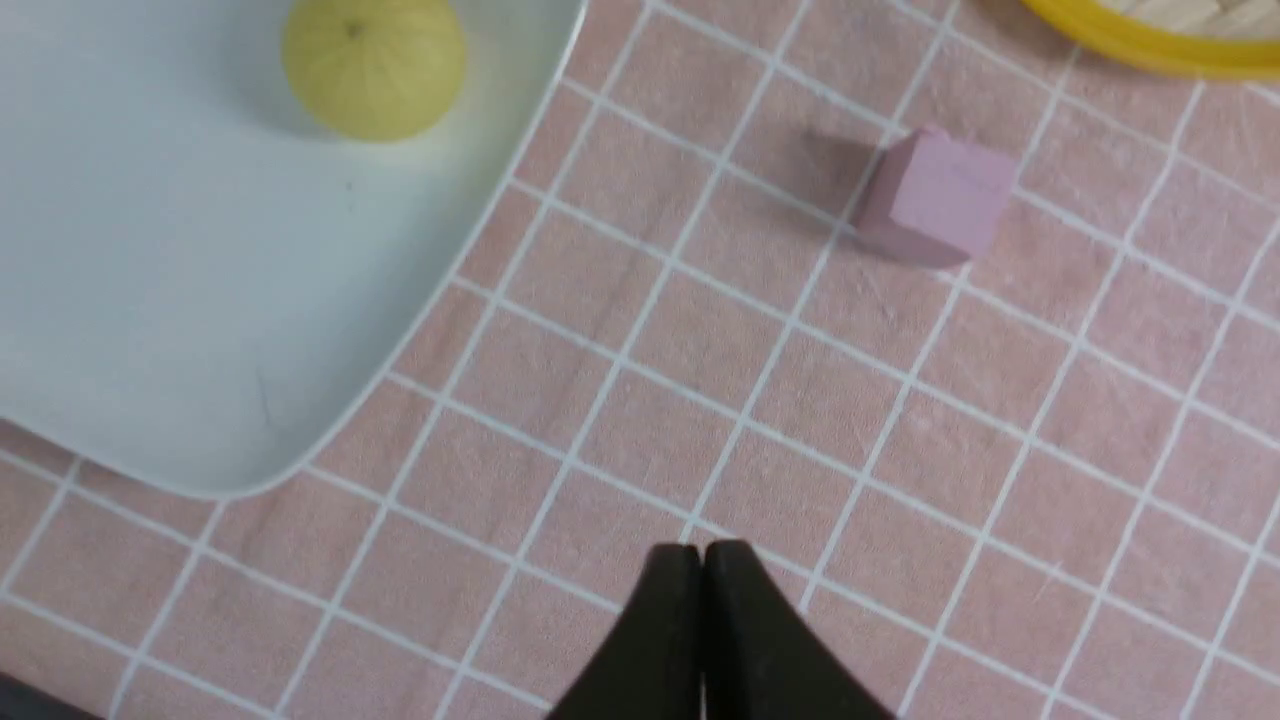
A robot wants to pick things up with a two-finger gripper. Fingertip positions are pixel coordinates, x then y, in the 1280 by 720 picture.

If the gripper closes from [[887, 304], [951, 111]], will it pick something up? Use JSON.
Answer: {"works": true}

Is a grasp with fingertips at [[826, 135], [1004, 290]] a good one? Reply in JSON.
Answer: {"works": true}

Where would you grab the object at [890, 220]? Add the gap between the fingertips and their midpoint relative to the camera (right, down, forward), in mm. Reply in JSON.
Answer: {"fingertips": [[842, 177], [999, 237]], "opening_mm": 60, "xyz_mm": [94, -60, 324]}

